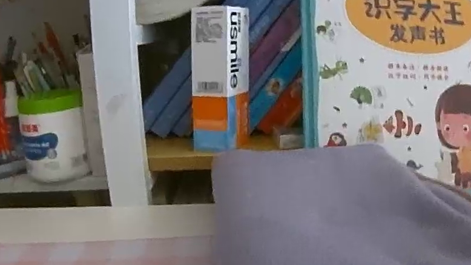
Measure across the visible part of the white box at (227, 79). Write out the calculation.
True size: about 6.0 cm
Opposite edges: (191, 79), (249, 79)
Apparent size = 249 - 191 = 58 px
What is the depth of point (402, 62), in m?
0.423
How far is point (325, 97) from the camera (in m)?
0.421
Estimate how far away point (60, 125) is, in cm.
46.1
